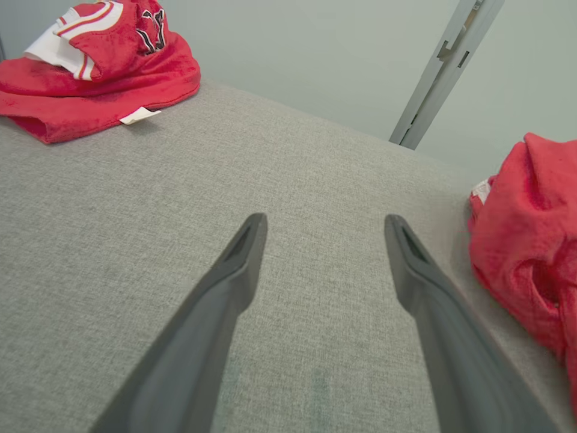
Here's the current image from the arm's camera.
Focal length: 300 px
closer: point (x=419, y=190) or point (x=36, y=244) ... point (x=36, y=244)
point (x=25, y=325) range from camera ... 15.0 cm
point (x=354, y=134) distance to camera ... 40.6 cm
